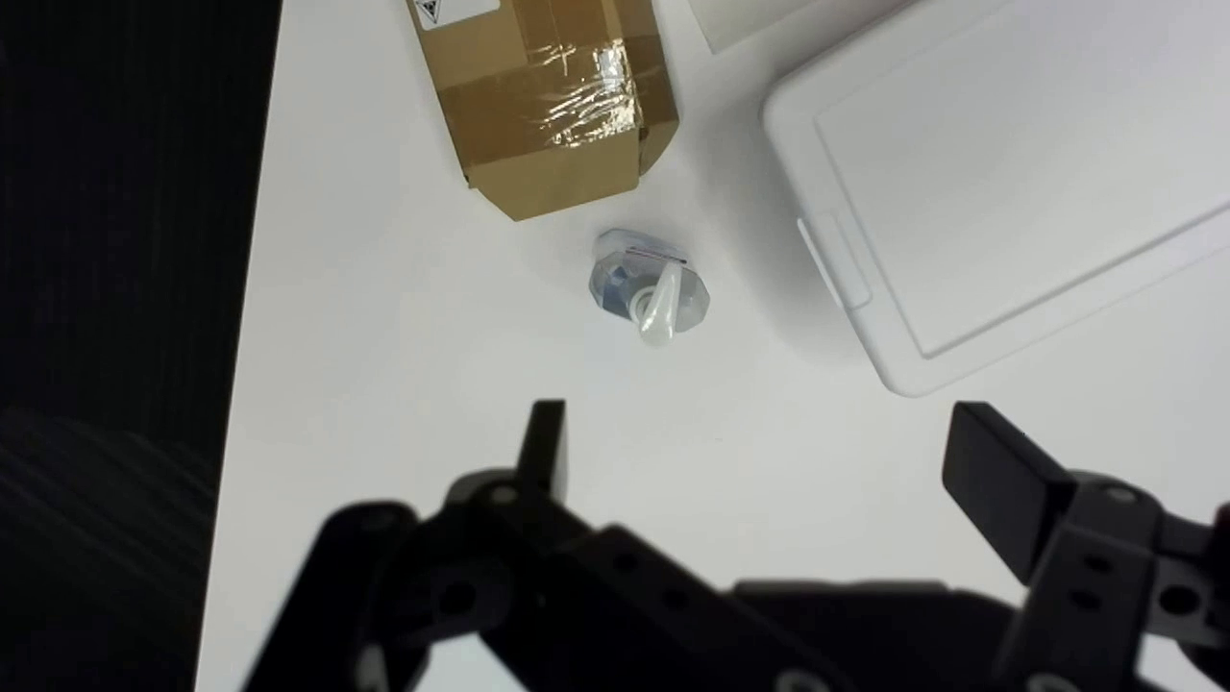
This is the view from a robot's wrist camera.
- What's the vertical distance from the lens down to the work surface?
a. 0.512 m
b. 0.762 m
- a.
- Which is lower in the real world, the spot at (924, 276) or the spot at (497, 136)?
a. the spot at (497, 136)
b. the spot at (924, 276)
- a.
